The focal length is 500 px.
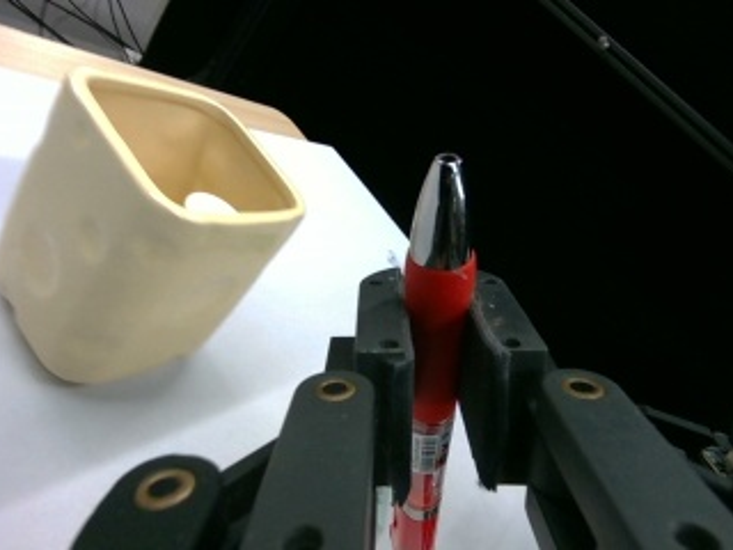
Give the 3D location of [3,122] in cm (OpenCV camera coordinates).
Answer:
(-21.8, -9.2, 30.7)

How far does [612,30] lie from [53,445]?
1170 mm

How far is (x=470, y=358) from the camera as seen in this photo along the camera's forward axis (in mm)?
91

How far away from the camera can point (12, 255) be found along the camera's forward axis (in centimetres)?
21.1

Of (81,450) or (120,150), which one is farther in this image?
(81,450)

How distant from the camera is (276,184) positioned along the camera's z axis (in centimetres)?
23.6

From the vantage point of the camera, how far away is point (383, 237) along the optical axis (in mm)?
554

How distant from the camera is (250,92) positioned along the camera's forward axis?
4.784 ft

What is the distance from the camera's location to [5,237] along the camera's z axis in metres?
0.21

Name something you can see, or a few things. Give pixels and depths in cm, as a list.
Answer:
- cream cup [136,230]: 17.2 cm

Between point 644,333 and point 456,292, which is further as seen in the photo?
point 644,333

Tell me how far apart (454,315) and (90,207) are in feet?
0.48

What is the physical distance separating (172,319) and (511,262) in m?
1.05

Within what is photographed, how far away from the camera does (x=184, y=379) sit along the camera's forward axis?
264mm

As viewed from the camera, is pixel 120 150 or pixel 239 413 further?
pixel 239 413

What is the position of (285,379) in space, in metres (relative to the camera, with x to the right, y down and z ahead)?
(-0.050, 0.065, 0.310)

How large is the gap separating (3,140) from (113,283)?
0.18m

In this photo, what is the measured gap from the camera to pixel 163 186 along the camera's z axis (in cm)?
25.7
